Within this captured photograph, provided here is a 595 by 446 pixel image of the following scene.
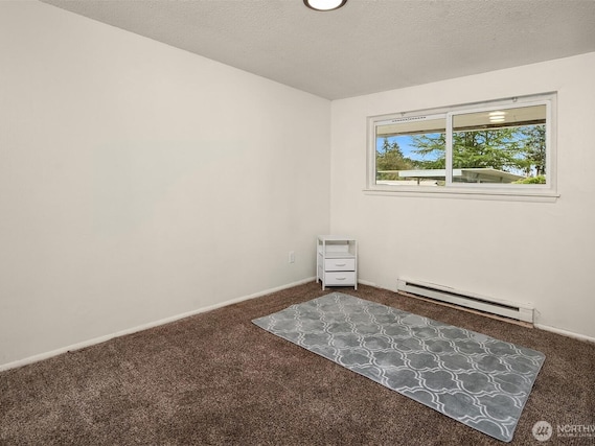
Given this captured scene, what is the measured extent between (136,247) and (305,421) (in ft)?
6.10

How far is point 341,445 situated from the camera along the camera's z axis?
5.26ft

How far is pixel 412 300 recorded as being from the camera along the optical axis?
372 cm

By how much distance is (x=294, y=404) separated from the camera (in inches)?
74.6

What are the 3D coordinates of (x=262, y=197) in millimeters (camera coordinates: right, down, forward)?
(-373, -271, 3750)

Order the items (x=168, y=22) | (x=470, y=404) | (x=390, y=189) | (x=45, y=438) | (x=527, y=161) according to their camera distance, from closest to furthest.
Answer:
(x=45, y=438)
(x=470, y=404)
(x=168, y=22)
(x=527, y=161)
(x=390, y=189)

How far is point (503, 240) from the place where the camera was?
3257 millimetres

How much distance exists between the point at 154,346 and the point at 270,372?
95cm

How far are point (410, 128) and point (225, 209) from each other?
2.29m

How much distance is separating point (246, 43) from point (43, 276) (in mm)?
2252

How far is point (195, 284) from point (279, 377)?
4.55 ft

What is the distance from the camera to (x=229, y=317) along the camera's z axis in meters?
3.14

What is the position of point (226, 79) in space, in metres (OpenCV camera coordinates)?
(-0.68, -1.36, 3.30)

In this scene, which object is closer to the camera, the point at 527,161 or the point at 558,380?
the point at 558,380

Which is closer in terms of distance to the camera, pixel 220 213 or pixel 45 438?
pixel 45 438

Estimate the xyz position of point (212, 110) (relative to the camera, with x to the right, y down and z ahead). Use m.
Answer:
(-0.78, -1.05, 3.21)

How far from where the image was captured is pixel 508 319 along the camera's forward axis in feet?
10.4

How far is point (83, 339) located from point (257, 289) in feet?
5.55

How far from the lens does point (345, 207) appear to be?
4472mm

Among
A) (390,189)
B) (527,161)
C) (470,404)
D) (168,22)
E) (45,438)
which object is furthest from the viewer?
(390,189)

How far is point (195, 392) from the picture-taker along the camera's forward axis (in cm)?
200

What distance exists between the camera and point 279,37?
8.61 feet

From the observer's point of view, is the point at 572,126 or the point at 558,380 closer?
the point at 558,380
